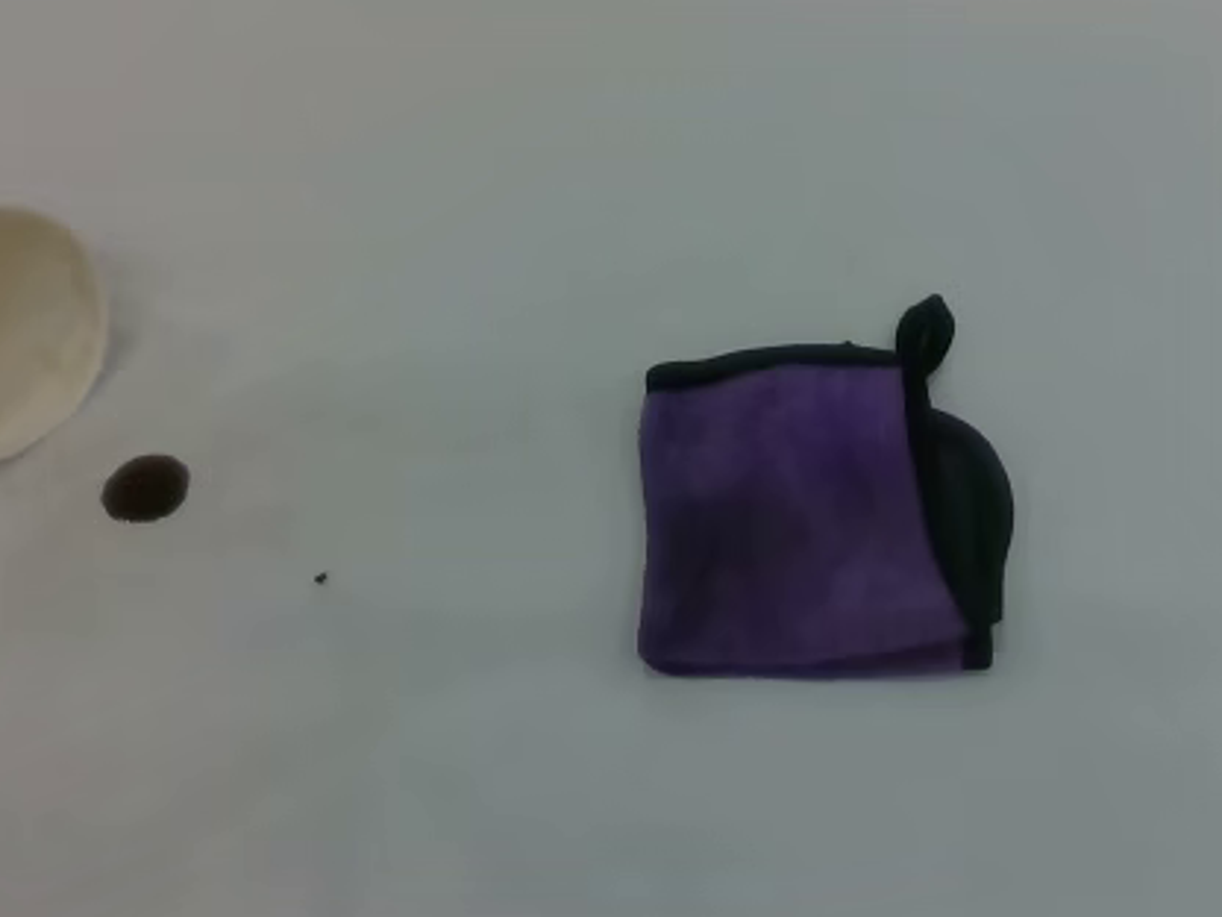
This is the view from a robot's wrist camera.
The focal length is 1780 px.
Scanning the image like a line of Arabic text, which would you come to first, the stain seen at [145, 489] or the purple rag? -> the purple rag
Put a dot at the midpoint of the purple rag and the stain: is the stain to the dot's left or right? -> left
